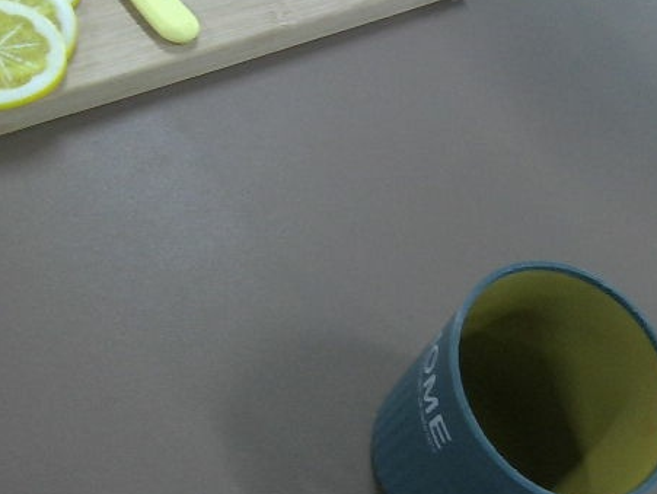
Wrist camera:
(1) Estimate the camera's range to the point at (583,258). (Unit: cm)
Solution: Roughly 36.4 centimeters.
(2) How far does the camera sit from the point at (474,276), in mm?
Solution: Roughly 341 millimeters.
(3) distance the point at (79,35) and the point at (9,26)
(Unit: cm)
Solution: Roughly 3.1 centimeters.
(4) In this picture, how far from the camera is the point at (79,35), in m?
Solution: Roughly 0.337 meters.
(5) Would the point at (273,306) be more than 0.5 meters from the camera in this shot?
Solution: No.
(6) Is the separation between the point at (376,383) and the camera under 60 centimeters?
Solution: Yes.
